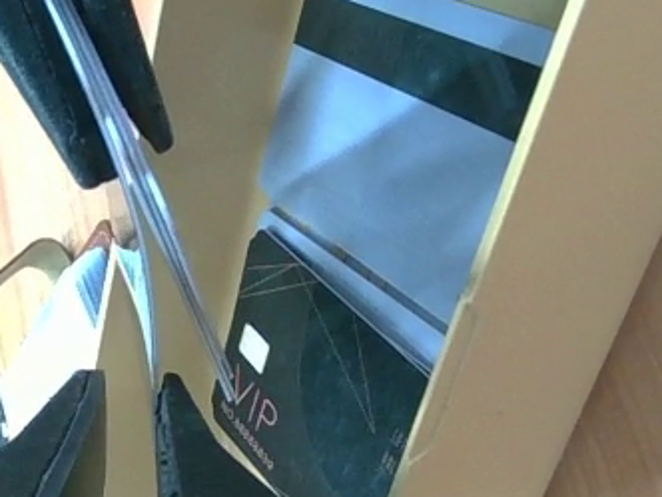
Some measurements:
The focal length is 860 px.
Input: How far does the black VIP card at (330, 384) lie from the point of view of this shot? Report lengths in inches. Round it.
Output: 7 in or so.
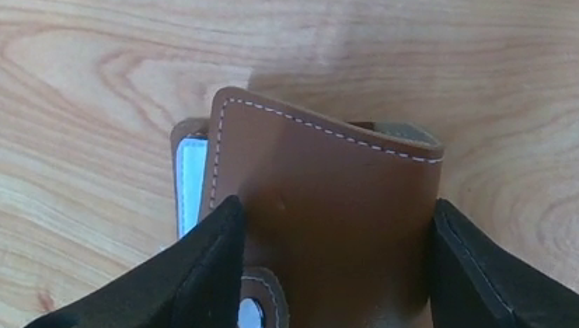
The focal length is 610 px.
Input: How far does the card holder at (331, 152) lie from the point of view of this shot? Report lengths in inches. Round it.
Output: 5 in or so.
